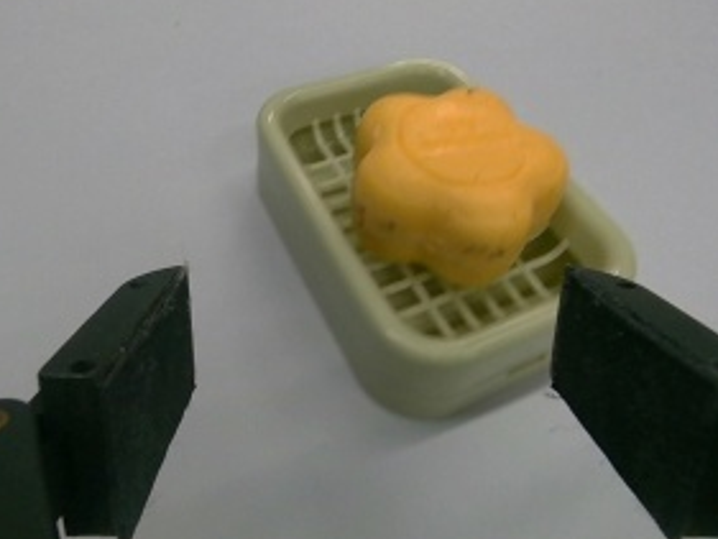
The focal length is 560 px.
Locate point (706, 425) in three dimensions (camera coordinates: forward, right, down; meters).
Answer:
(0.069, 0.041, 0.019)

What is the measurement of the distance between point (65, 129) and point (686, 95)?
0.283 metres

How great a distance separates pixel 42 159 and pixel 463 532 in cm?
20.3

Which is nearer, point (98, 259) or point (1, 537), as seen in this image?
point (1, 537)

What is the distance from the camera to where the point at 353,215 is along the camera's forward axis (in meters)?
0.166

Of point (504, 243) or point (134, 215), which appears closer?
point (504, 243)

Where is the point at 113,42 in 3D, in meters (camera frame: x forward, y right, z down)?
(0.265, -0.122, -0.113)

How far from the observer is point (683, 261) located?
21.0 cm

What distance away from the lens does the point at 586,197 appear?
178mm

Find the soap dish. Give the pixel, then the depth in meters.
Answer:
[438, 348], 0.144 meters

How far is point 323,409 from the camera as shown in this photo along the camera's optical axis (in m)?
0.163

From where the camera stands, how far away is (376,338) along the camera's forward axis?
148 millimetres

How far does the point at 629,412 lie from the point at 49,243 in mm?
186

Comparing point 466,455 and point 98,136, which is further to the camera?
point 98,136

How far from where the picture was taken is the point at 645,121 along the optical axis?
0.258 m

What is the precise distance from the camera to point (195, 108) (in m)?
0.240

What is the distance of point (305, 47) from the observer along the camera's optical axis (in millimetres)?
274

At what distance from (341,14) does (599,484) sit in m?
0.250
